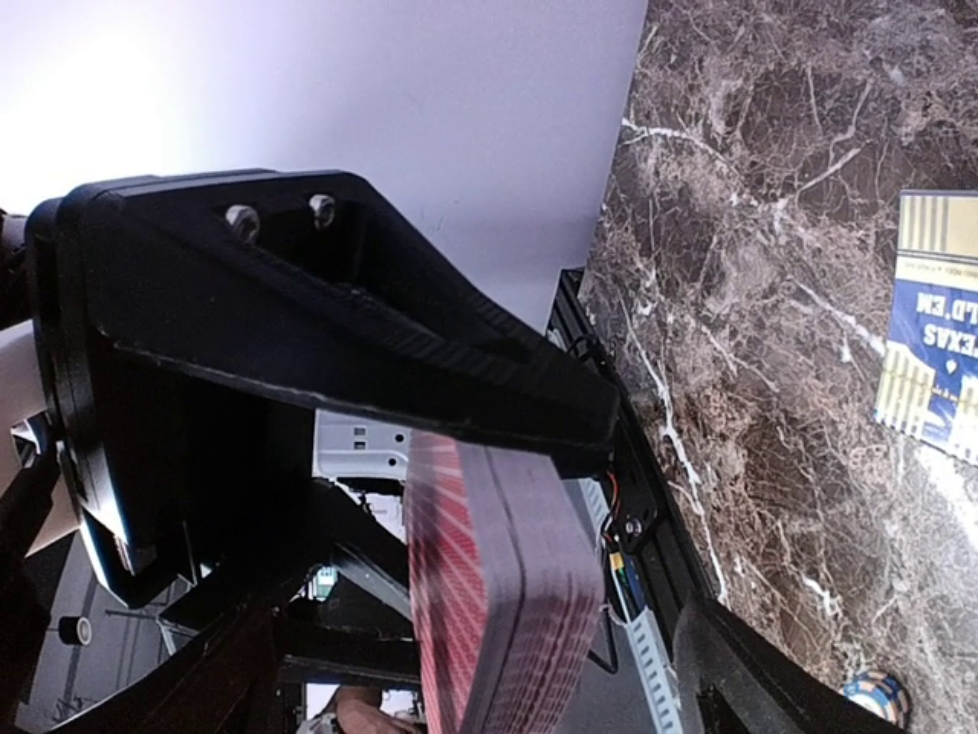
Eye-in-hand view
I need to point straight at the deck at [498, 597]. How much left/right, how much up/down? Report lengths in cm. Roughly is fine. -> right 0, then up 5
